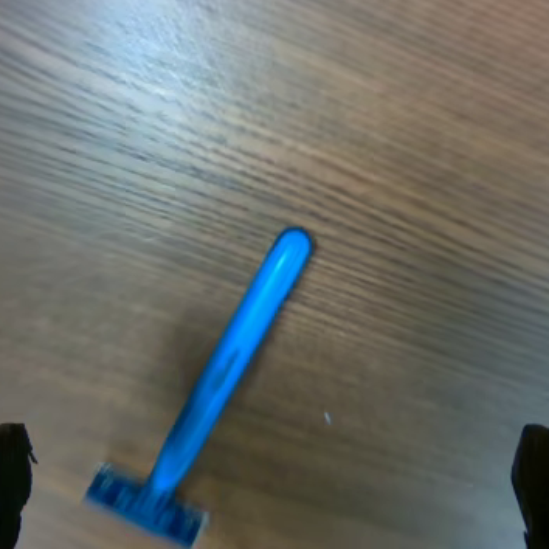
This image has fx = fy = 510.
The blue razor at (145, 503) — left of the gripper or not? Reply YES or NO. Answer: YES
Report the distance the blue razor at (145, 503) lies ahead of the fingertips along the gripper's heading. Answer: 4.5 centimetres
